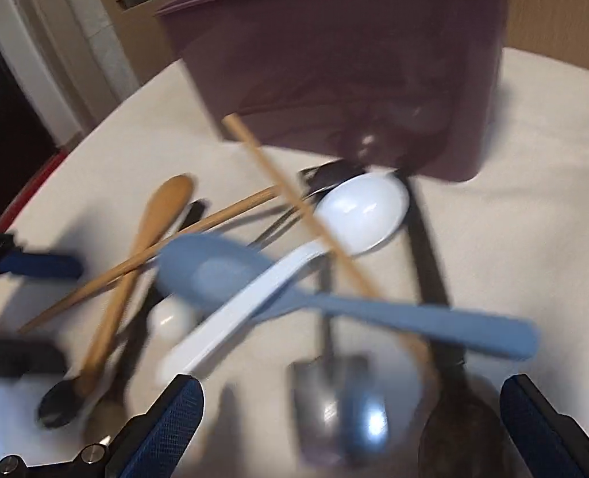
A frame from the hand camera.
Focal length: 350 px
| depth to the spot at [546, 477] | 2.2 inches |
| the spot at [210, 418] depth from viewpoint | 4.9 inches |
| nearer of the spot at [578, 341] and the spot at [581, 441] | the spot at [581, 441] |
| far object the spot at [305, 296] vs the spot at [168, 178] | the spot at [168, 178] |
